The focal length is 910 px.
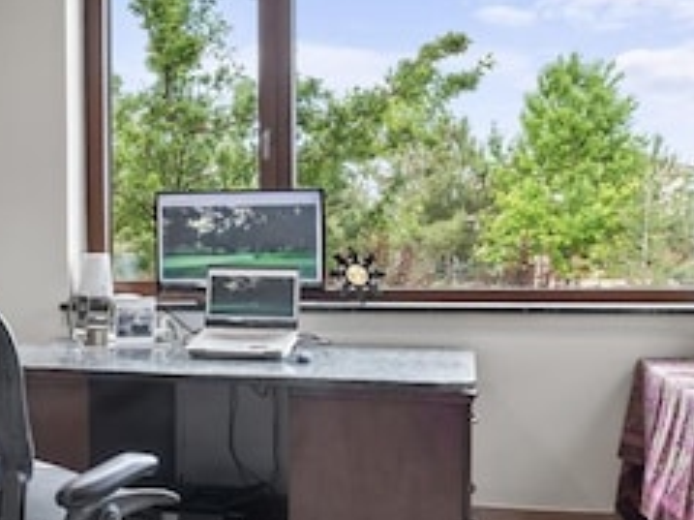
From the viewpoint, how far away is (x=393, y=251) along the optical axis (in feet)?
12.8

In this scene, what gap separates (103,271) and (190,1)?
4.51 feet

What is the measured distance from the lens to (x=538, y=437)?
3.73 m

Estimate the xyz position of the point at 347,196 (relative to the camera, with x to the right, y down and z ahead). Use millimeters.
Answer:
(-10, -281, 3950)

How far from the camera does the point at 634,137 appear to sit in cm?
378

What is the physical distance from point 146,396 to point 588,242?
1881 mm

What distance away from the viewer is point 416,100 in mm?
3888

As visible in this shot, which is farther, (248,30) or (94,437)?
(248,30)

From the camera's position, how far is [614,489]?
12.1ft

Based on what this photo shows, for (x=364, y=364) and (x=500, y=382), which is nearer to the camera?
(x=364, y=364)

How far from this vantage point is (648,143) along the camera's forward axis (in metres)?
3.78

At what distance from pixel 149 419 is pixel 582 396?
1.70 metres

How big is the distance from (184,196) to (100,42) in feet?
3.79

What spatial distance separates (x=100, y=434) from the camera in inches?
121

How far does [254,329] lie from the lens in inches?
128

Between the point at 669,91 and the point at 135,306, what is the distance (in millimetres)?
2309

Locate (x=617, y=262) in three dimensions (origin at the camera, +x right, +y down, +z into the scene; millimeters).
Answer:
(1088, 7, 3799)

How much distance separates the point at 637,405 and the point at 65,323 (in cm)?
239

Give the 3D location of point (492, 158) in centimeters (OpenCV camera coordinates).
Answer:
(60, -43, 385)

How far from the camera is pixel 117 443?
3.20 metres

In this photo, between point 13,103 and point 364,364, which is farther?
point 13,103
